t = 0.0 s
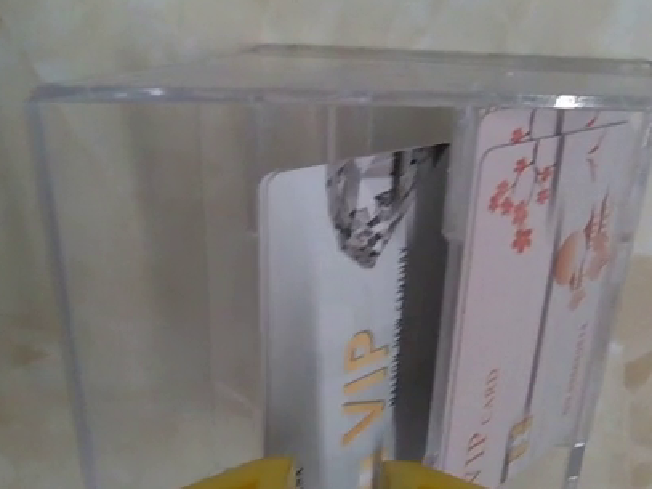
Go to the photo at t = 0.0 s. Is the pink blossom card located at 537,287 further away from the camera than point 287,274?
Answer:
Yes.
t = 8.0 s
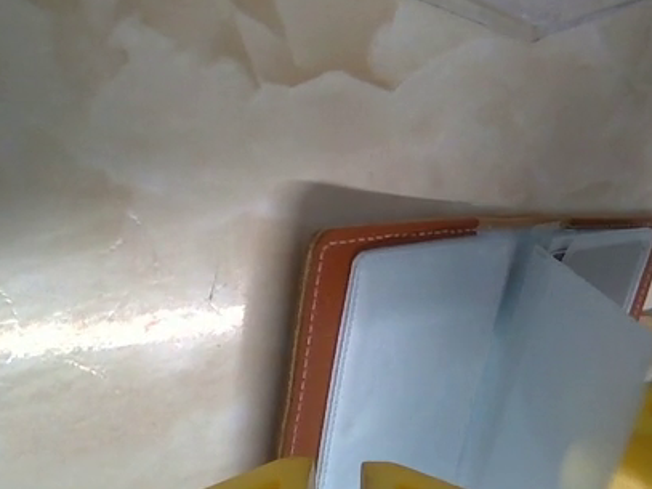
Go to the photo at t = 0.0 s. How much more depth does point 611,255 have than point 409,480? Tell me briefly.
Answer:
Approximately 7.8 cm.
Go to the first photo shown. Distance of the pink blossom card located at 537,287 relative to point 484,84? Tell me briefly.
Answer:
Best guess: 4.7 cm.
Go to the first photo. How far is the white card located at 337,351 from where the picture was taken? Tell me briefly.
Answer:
Looks like 12.4 cm.
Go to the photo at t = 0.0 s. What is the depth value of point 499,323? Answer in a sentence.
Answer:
The camera is 12.7 cm from point 499,323.
